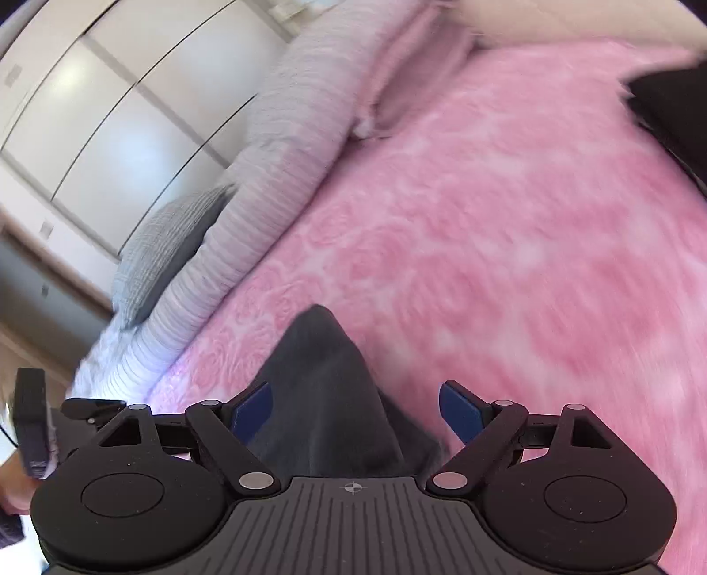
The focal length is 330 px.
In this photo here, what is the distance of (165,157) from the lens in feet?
5.245

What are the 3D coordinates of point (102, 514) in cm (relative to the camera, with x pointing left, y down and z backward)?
(4.2, 3.6, -3.6)

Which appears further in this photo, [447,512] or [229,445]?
[229,445]

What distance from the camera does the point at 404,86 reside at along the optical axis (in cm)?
52.3

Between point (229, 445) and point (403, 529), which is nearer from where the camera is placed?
point (403, 529)

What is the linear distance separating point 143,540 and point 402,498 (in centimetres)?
4.5

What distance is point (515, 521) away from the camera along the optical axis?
0.040 m

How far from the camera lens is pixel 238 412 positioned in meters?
0.101

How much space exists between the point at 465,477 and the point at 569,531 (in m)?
0.025

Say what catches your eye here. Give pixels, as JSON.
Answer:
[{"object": "grey pillow", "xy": [168, 248]}]

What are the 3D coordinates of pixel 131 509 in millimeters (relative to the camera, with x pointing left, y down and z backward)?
(37, 35, -40)

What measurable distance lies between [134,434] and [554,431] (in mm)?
117

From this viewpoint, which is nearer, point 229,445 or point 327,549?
point 327,549

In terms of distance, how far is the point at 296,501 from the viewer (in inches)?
1.96

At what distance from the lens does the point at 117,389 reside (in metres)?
0.571

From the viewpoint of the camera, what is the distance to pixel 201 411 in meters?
0.086

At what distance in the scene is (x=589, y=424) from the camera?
0.225ft
